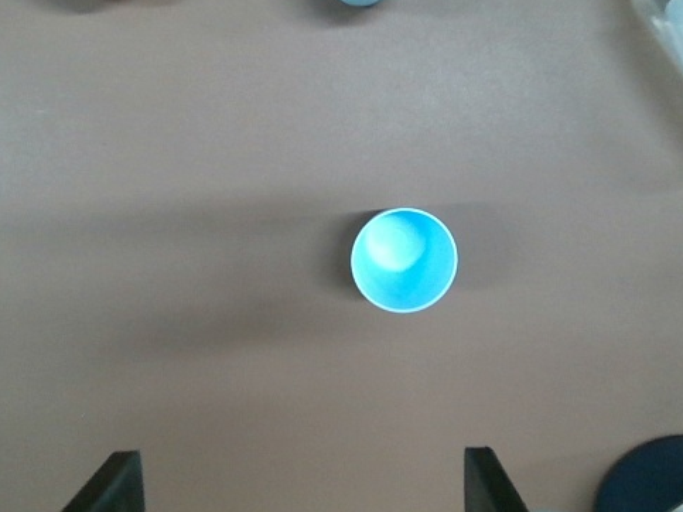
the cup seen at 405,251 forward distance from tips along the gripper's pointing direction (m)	0.300
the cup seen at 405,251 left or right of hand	right
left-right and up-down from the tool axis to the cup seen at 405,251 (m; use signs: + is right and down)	0.067, -0.030
